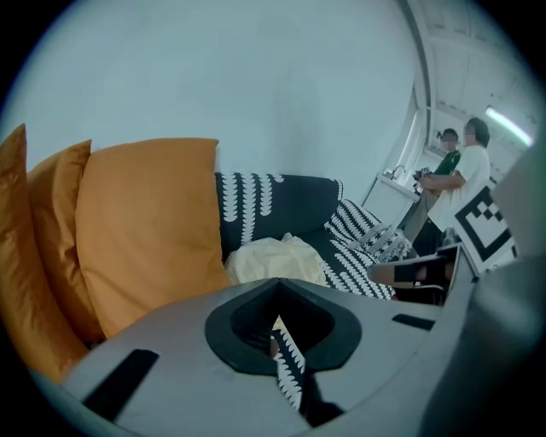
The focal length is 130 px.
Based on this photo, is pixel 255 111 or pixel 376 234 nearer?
pixel 255 111

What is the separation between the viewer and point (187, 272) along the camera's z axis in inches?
7.89

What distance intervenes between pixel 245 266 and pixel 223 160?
35.0cm

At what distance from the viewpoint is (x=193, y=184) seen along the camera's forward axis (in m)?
0.247

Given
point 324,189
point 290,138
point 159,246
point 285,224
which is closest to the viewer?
point 159,246

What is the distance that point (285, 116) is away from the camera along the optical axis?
395mm

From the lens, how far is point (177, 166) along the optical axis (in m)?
0.227

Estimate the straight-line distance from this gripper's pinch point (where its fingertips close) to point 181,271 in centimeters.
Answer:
20.4

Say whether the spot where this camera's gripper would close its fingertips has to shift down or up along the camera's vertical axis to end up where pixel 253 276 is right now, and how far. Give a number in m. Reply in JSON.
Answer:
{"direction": "down", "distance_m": 0.123}

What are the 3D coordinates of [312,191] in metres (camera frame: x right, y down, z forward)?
(0.187, -0.129, 0.614)

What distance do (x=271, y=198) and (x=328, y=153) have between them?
41.1 cm

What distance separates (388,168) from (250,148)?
1.713 meters

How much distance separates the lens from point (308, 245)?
0.546 metres

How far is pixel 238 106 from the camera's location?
307 mm

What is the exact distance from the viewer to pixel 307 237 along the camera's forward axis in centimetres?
67.7

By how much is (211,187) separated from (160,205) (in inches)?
4.71

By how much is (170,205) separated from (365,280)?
72.1 cm

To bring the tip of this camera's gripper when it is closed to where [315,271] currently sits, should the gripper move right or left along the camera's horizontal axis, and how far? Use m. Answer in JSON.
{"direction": "right", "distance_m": 0.134}

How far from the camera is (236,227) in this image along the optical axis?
44.3 centimetres

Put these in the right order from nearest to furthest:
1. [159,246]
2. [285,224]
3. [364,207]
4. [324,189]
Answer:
[159,246], [285,224], [324,189], [364,207]

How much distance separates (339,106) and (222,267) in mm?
797

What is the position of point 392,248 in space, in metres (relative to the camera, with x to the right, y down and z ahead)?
(0.610, 0.162, 0.523)

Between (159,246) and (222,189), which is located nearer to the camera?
(159,246)

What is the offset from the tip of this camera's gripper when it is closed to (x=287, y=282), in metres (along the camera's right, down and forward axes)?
(0.002, -0.002, -0.016)

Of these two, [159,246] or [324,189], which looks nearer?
[159,246]

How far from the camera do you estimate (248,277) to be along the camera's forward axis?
0.357 m

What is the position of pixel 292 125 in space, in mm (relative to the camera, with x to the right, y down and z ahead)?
(66, -353, 429)
